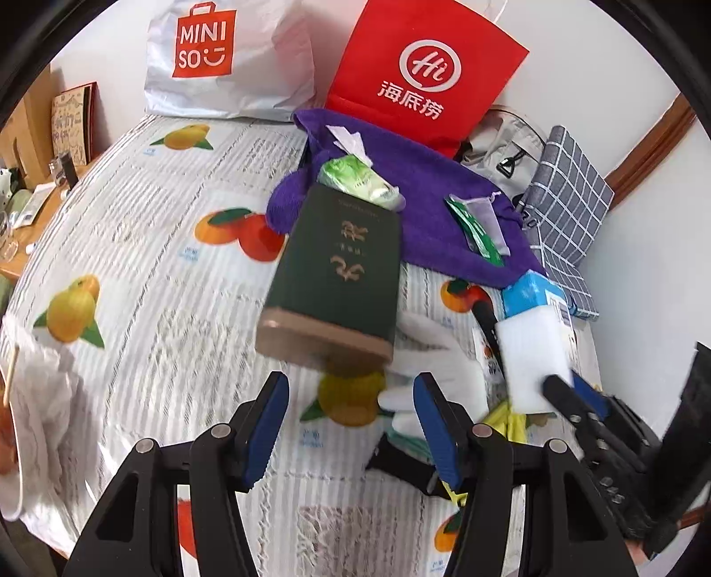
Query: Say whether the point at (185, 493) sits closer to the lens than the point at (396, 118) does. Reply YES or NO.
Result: YES.
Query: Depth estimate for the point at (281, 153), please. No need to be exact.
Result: 29 centimetres.
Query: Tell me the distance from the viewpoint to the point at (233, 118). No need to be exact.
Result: 28 centimetres.
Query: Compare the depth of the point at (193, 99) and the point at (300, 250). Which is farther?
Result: The point at (193, 99).
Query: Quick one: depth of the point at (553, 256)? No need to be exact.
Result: 42 centimetres.
